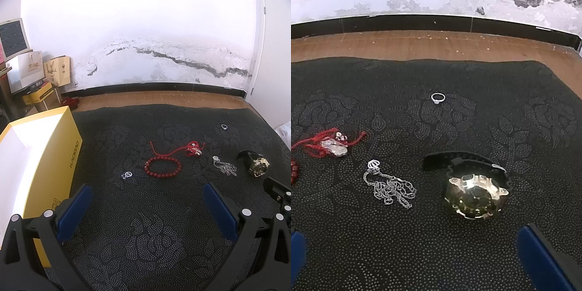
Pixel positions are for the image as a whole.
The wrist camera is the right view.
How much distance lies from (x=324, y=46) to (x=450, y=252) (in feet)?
4.815

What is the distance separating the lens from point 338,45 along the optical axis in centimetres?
134.3

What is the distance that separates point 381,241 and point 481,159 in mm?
131

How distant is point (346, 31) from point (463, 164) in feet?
4.973

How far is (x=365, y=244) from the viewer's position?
21.6cm

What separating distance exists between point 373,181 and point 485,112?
0.588ft

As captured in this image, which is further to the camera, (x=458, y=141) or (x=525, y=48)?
(x=525, y=48)

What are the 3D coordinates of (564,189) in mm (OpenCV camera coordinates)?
(151, 50, 273)

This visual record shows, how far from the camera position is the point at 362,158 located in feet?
0.915

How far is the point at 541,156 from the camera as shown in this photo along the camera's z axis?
304mm

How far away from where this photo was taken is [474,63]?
43.4cm

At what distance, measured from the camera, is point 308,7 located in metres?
1.274

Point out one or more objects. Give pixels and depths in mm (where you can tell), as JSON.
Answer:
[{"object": "thin ring", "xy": [437, 98]}, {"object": "gold watch", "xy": [473, 197], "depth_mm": 220}]

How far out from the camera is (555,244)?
0.229m

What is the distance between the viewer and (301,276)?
186mm

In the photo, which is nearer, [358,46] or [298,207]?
[298,207]

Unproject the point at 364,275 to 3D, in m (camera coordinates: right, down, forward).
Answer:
(-0.061, 0.112, 0.197)

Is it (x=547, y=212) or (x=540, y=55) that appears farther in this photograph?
(x=540, y=55)
